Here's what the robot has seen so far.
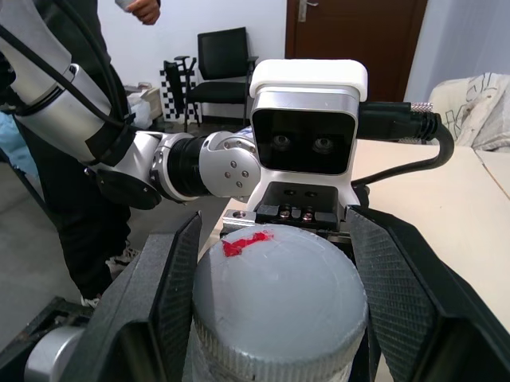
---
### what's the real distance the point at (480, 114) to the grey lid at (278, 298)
129.0 centimetres

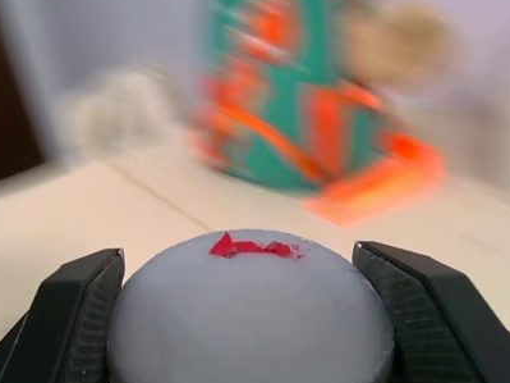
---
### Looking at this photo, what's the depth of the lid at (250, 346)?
7.4 centimetres

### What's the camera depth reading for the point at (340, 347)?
7.5 centimetres

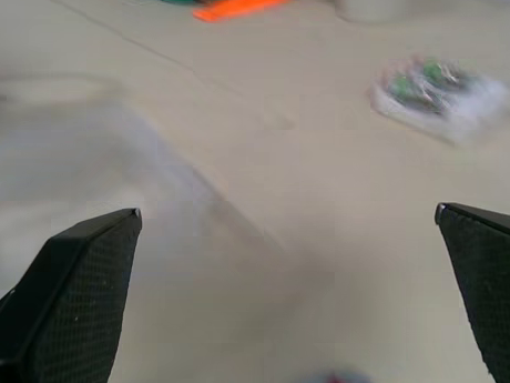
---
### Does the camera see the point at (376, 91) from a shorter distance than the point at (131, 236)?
nope

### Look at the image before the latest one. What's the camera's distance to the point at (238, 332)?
7.6 centimetres

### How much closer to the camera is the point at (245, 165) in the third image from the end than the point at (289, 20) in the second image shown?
27.2 centimetres

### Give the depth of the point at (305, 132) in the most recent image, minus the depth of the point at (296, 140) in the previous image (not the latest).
-19.6 centimetres

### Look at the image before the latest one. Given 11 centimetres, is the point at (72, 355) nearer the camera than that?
yep

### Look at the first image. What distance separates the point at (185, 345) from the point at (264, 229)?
3.9 centimetres

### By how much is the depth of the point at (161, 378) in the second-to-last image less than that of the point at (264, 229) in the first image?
2.8 centimetres

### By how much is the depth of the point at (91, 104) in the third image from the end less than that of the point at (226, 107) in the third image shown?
9.1 centimetres

